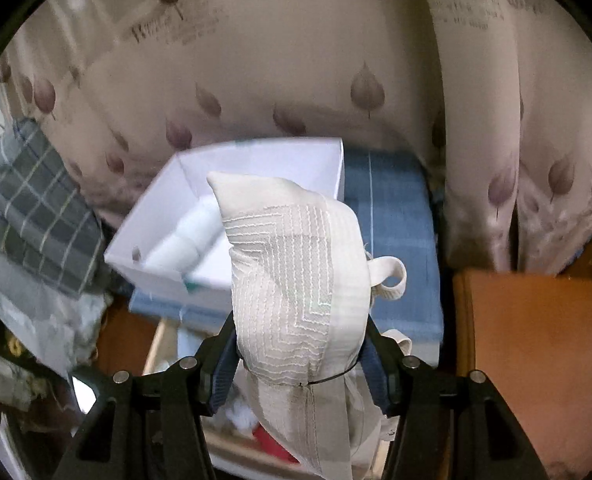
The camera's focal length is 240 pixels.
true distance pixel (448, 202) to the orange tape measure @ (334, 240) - Not visible
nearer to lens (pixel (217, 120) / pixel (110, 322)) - Pixel (217, 120)
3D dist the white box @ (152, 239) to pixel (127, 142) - 31.0 cm
